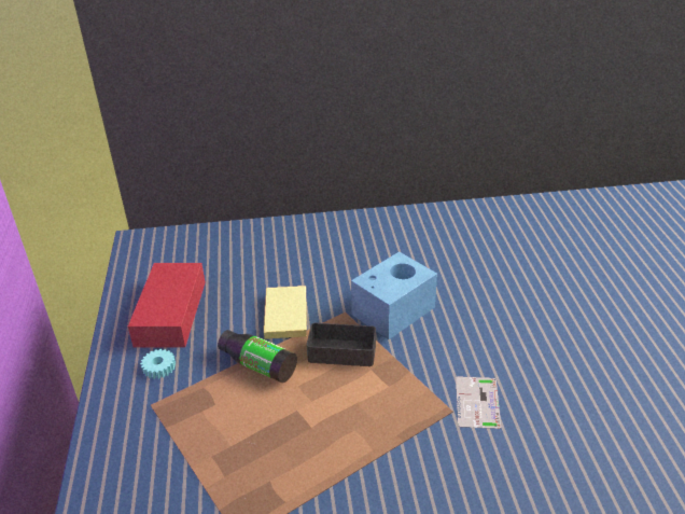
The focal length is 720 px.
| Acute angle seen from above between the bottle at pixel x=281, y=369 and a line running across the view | 32° |
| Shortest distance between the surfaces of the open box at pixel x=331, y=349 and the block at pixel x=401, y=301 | 1.9 cm |
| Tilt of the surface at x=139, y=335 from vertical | 0° |
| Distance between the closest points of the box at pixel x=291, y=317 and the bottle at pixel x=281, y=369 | 2.6 cm |
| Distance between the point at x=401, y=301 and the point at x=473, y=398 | 16.8 cm |
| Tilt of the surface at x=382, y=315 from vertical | 0° |
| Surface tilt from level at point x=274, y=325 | 2° |
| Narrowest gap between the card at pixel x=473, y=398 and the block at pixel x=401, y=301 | 11.6 cm |
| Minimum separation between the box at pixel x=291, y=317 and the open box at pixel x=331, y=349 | 1.1 cm |
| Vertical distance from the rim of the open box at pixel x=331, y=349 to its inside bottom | 2.9 cm |
